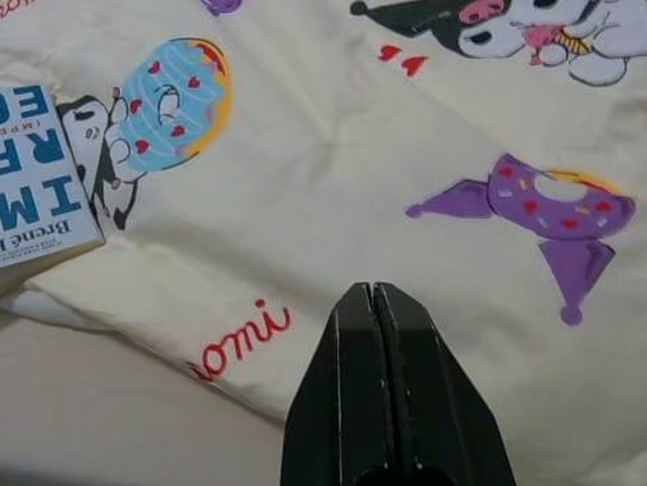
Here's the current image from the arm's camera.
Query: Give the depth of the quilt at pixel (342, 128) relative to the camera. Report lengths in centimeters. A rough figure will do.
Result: 42 cm
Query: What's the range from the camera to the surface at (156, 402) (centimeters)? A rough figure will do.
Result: 40 cm
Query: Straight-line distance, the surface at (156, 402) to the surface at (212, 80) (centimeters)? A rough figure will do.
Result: 27 cm
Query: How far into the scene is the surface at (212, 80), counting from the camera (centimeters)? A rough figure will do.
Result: 47 cm
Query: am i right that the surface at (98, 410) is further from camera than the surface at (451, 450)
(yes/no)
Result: yes
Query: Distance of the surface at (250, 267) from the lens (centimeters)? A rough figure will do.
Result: 37 cm
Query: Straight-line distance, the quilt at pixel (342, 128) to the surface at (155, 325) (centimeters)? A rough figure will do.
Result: 20 cm
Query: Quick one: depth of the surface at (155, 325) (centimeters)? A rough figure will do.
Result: 38 cm
